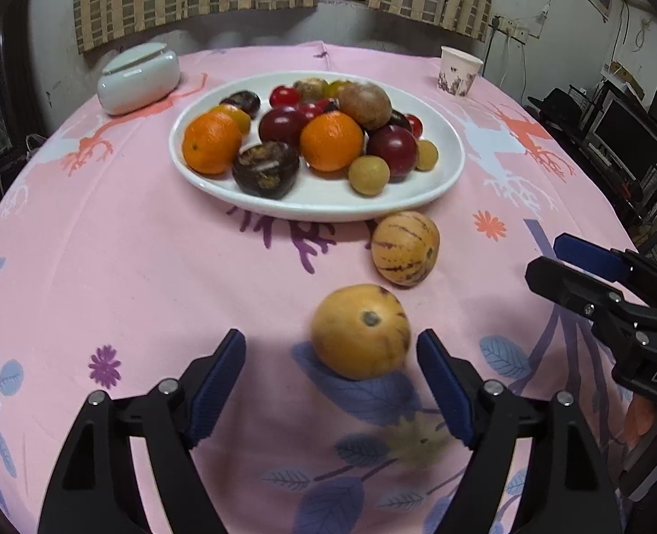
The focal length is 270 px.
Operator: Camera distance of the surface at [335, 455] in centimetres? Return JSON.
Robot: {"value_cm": 10.6}
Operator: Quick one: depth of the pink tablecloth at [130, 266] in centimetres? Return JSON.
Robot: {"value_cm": 14.6}
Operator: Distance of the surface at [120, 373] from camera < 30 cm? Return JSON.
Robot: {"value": true}
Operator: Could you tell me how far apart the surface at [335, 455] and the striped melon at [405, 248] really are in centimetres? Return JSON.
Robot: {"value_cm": 10.8}
